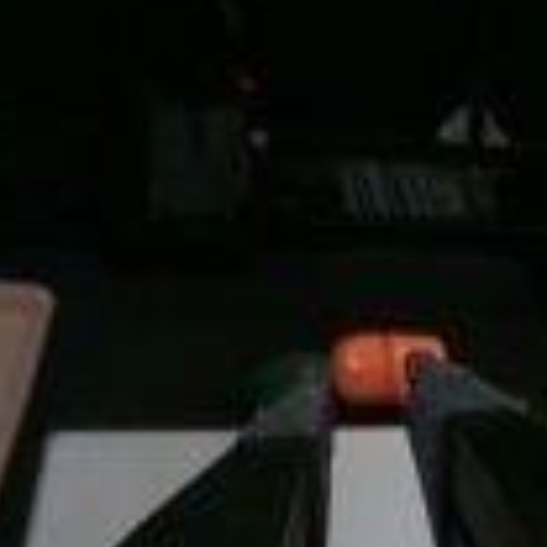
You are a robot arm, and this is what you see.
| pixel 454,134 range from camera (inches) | 33.0 |
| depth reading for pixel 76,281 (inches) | 23.9 |
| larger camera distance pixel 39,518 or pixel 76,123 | pixel 76,123 |
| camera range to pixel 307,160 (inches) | 31.2 |
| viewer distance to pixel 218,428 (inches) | 19.7 |
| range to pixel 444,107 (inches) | 32.6 |
